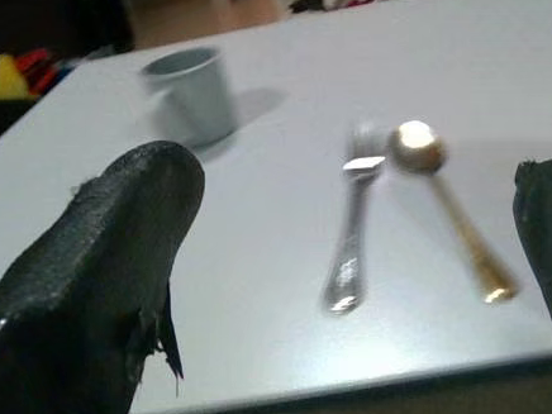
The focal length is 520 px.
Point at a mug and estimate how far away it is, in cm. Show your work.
Location: (190, 79)
Opposite edges: (162, 106), (226, 88)
Apparent size = sqrt((226 - 162)^2 + (106 - 88)^2) = 66 px
Actual size ≈ 5.9 cm
Distance from the camera = focal length * actual size / apparent size = 520 * 5.9 / 66 = 46.5 cm
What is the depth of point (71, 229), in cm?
6.7
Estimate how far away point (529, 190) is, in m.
0.095
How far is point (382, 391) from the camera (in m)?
0.237
